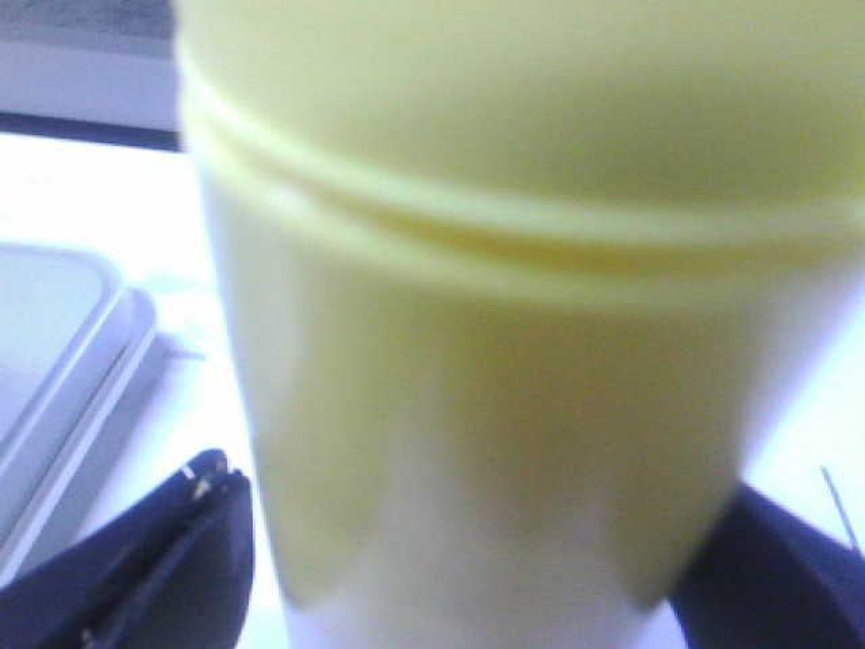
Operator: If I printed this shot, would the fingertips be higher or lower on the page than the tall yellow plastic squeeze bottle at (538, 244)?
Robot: lower
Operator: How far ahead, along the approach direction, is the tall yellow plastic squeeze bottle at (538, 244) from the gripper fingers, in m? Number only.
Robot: 0.021
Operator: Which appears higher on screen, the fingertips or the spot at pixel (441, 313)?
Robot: the spot at pixel (441, 313)
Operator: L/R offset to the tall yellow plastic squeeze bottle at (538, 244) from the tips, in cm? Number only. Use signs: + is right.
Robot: 1.7
